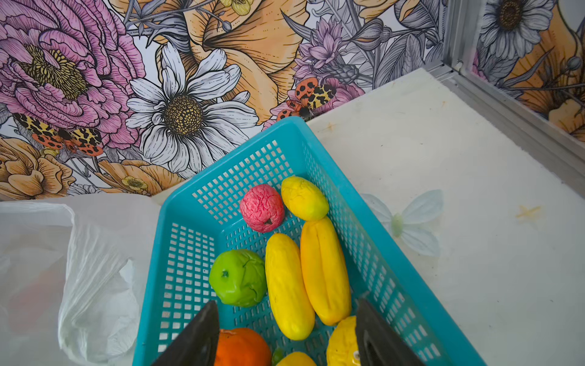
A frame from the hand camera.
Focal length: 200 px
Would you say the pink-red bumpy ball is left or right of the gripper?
Left.
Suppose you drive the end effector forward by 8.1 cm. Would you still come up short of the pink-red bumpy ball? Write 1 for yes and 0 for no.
1
